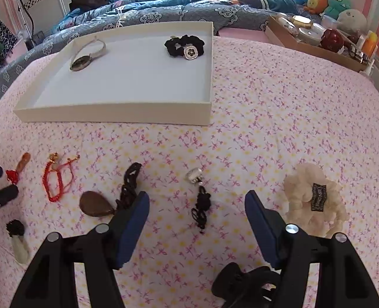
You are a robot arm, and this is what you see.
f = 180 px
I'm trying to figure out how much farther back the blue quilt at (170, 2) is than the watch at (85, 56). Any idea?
589 millimetres
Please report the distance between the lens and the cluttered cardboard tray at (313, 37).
329 millimetres
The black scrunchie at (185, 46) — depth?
255 millimetres
